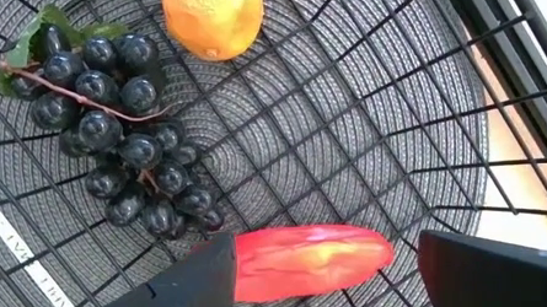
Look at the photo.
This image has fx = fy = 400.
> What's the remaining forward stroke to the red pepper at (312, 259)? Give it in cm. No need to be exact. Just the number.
10
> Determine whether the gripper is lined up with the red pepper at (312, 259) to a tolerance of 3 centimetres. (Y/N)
N
